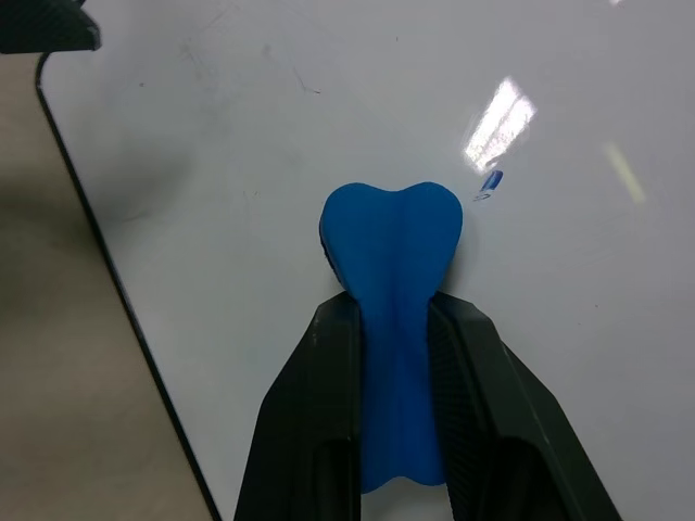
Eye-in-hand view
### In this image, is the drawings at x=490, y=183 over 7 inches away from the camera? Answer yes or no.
No.

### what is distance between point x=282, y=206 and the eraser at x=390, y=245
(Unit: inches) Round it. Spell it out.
Two inches.

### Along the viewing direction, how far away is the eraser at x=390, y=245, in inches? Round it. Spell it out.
Four inches.

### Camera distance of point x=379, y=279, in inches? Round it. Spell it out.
Four inches.

